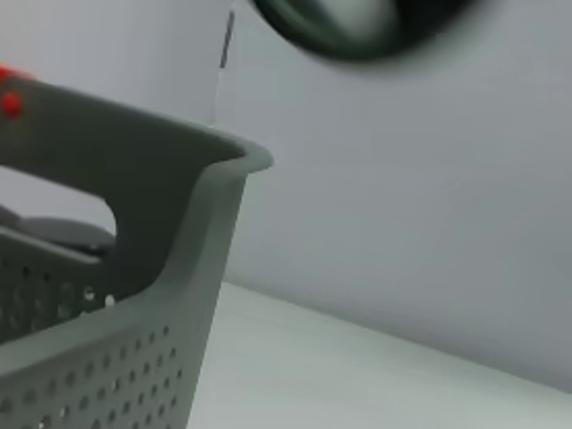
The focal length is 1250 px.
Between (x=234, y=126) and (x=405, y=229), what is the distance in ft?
0.510

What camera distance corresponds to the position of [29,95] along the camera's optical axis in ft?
1.629

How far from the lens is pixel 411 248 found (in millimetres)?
940

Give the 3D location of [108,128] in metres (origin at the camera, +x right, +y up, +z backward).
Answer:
(-0.068, 0.033, -0.481)

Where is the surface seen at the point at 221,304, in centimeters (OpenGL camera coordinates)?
(-4.8, -6.7, -93.2)

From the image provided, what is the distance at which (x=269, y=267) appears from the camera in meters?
0.982

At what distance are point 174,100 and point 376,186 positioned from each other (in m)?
0.164

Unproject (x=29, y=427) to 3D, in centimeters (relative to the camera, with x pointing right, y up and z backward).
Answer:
(-6.6, -5.6, -32.5)

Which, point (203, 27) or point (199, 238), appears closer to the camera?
point (199, 238)

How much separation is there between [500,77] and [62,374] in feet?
2.039

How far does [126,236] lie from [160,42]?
0.409 m

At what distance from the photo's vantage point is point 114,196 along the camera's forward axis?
0.480m

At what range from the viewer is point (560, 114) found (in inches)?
35.03

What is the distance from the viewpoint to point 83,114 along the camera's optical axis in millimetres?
486

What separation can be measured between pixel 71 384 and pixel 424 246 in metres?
0.618

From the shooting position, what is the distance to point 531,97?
89.5 centimetres

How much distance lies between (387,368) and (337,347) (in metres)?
0.041

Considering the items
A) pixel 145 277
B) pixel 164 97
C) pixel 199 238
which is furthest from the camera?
pixel 164 97

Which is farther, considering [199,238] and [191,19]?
[191,19]

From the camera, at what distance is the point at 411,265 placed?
3.091 ft

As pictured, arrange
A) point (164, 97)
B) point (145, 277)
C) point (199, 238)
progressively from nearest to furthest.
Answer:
point (199, 238) → point (145, 277) → point (164, 97)

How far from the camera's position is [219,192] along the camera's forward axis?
0.384 meters

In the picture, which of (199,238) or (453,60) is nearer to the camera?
(199,238)
